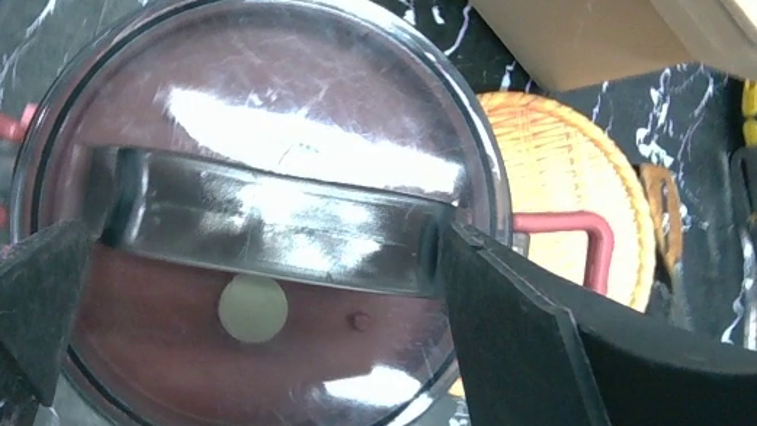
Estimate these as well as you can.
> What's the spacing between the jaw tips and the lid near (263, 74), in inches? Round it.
2 in
